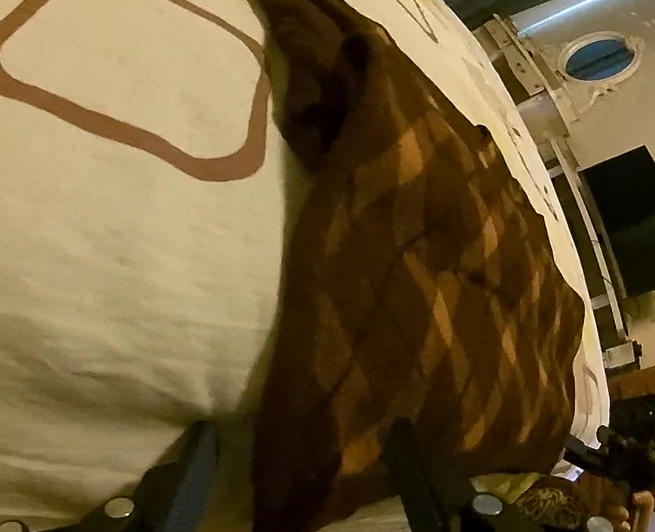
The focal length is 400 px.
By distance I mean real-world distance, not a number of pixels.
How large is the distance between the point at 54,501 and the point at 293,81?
0.174 m

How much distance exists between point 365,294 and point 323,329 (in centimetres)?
2.5

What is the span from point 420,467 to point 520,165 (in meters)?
0.693

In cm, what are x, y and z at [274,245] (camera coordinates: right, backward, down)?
(-1.6, -12.3, -0.7)

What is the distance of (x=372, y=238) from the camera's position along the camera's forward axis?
148mm

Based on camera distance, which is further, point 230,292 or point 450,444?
point 450,444

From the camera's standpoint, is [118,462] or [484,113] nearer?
[118,462]

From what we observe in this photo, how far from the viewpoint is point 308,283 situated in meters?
0.121

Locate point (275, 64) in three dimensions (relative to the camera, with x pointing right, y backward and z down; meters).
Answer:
(-0.022, -0.168, -0.095)

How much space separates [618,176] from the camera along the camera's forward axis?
70.08 inches

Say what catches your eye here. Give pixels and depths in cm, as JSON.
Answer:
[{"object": "cream sheet", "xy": [7, 281], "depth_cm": 6.4}, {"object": "orange diamond check", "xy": [418, 256], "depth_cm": 16.6}, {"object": "dark screen", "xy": [638, 223], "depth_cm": 162.4}]

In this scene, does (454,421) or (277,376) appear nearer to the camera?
(277,376)

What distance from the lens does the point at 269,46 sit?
0.172 m

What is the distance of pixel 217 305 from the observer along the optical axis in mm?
102

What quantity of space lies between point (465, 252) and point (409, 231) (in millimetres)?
49

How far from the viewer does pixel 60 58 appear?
0.089m

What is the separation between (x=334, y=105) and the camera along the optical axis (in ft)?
0.537

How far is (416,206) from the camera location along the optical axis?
0.171m
